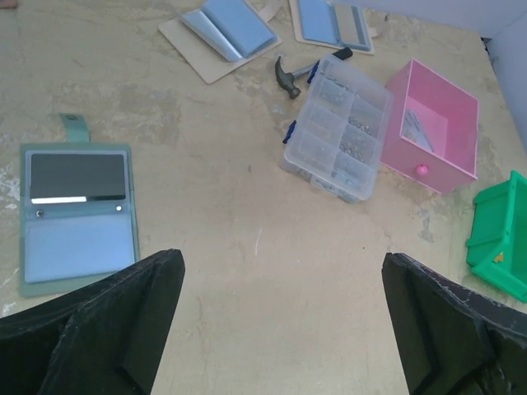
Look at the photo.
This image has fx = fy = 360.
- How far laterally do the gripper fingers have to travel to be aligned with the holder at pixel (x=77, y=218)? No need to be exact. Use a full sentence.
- The horizontal offset in the image from the tool tip to the holder at pixel (x=77, y=218) is 22cm to the left.
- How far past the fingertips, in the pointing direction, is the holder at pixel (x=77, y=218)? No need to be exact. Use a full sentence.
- Projected onto the approach axis, the distance from the fingertips to the holder at pixel (x=77, y=218) comes to 15cm.
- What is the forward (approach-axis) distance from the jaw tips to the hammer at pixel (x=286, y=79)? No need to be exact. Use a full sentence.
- The approach-axis offset between the TCP and the hammer at pixel (x=286, y=79) is 41cm.
